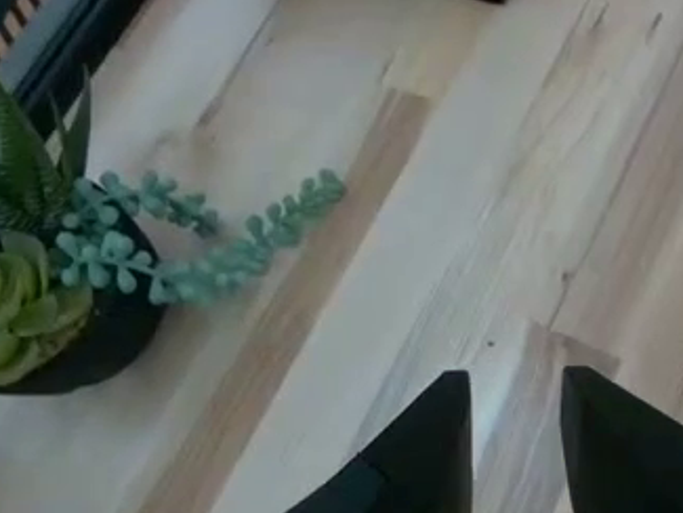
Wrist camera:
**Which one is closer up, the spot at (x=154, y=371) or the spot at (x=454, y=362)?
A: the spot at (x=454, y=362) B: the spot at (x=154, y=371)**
A

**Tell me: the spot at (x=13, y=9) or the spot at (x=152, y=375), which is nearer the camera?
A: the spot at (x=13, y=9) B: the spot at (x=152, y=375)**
B

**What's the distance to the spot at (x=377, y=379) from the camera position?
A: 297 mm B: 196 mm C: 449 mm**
A

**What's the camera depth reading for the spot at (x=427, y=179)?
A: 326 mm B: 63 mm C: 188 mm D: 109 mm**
A

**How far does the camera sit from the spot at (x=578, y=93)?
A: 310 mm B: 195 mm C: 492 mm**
A

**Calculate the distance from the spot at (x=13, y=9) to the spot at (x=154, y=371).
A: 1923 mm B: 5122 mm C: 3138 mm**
A

